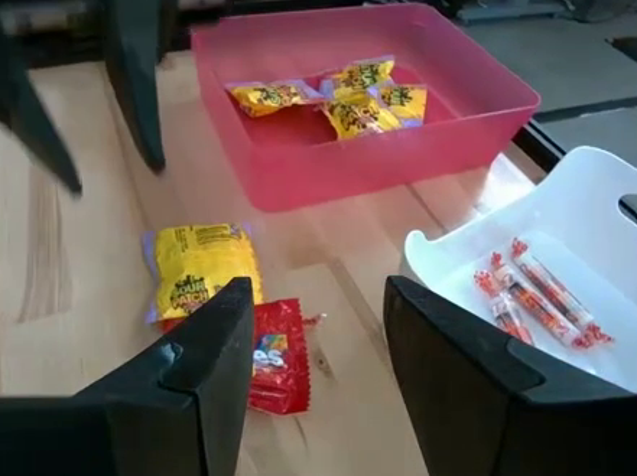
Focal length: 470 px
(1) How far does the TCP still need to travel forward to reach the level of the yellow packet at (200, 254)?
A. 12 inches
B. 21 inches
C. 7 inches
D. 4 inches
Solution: C. 7 inches
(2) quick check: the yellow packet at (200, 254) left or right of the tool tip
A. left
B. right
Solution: A. left
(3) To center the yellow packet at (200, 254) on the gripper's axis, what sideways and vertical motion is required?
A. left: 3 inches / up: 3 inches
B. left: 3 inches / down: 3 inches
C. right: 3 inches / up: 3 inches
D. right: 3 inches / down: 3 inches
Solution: B. left: 3 inches / down: 3 inches
